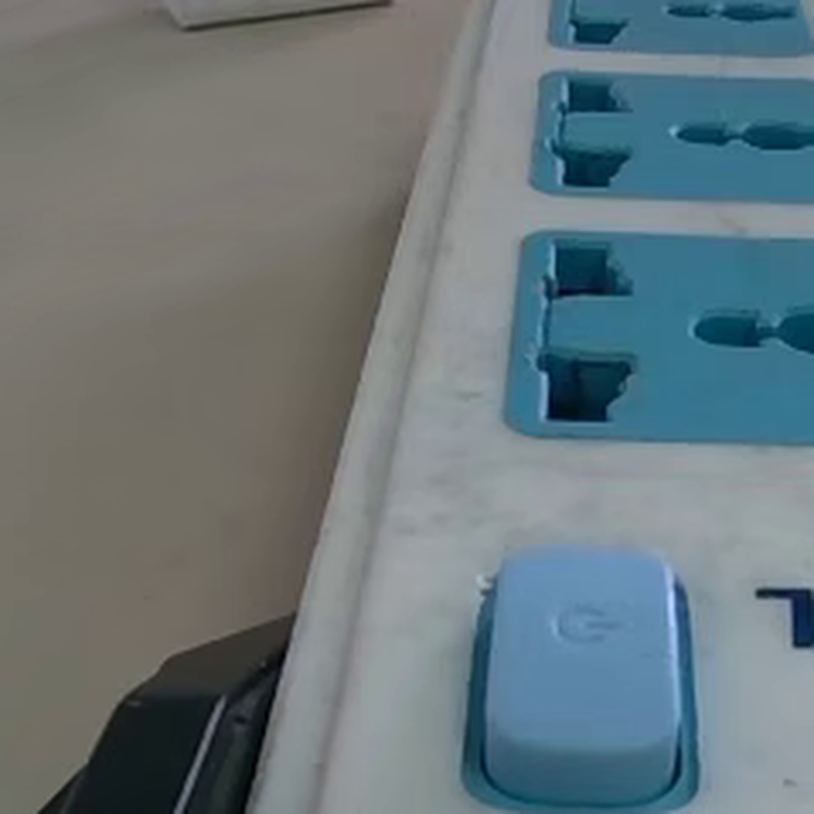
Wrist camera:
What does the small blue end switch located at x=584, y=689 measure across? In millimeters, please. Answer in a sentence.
To fit around the small blue end switch located at x=584, y=689, the fingers should spread 11 mm.

